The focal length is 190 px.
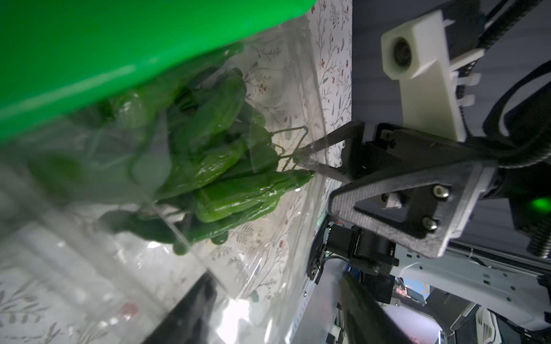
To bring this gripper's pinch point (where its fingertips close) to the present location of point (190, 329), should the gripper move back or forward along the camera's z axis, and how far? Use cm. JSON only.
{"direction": "back", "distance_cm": 2.5}

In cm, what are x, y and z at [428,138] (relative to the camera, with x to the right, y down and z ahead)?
(11.3, -2.3, 14.2)

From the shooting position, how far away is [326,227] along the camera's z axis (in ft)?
1.545

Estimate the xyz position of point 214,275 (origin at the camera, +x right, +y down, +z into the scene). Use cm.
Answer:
(-6.0, 9.6, 19.0)

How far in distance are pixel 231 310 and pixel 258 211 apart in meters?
0.157

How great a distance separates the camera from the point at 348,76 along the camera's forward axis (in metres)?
0.457

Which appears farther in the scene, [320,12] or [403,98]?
[320,12]

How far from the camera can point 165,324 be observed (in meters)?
0.064

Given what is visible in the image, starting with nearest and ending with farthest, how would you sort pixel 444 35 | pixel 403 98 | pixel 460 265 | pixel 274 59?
pixel 444 35
pixel 403 98
pixel 274 59
pixel 460 265

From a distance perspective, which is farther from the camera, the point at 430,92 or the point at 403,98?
the point at 403,98

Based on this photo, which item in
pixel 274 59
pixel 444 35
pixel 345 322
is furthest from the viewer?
pixel 274 59

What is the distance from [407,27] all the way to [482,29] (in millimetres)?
49

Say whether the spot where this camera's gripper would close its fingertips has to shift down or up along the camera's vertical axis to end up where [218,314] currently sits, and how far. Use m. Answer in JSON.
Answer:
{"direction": "down", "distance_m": 0.091}

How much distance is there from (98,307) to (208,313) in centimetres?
8.2

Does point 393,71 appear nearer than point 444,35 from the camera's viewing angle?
No

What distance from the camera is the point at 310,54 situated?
0.289 metres

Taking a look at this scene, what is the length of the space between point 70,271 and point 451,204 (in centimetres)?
21.7

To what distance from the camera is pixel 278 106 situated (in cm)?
24.1

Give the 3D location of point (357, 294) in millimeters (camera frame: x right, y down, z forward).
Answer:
(33, 46, 77)

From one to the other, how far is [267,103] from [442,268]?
1.319 ft

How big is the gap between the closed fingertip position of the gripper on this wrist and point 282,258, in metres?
0.233

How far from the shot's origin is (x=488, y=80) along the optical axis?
41.3 cm

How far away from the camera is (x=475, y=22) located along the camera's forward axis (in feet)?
0.400

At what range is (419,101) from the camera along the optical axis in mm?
153

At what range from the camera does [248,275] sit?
0.240 metres

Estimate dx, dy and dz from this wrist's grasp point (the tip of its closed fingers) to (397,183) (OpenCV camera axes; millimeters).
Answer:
(73, -44, 20)

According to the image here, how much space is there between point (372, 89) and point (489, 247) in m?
0.582
